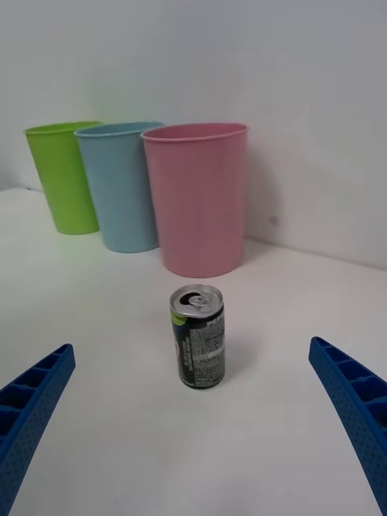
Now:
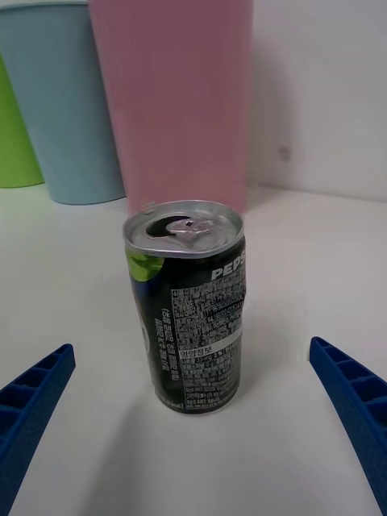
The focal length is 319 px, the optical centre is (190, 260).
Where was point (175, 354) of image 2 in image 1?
[191, 357]
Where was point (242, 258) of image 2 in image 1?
[221, 316]
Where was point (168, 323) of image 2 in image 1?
[188, 343]
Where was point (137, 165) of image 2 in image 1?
[170, 236]
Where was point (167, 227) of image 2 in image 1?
[188, 300]
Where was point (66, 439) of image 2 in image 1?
[136, 398]
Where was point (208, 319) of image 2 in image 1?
[206, 342]
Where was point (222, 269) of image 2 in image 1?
[211, 321]
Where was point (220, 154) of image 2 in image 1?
[224, 230]
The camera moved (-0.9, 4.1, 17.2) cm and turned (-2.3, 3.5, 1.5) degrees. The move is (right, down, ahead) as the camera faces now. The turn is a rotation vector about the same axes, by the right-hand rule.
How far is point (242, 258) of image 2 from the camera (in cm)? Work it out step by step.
In image 1: (221, 316)
Lens distortion: small
Without the rotation = (221, 316) rotated by (2.3, -3.5, -1.5) degrees = (203, 302)
Parallax in y = 302 - 258 = 44 px
Pixels from centre = 302 - 260 = 42 px
Depth = (focal length × move down - pixels from centre × move ahead) / parallax = (319 × 4.1 - 42 × 17.2) / 44 = (1307.9 - 722.4) / 44 = 585.5 / 44 = 13.3 cm
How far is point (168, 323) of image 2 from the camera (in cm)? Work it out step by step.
In image 1: (188, 343)
Lens distortion: small
Without the rotation = (188, 343) rotated by (2.3, -3.5, -1.5) degrees = (171, 330)
Parallax in y = 330 - 323 = 7 px, too small to triangulate
Depth by eye ≈ 13.4 cm
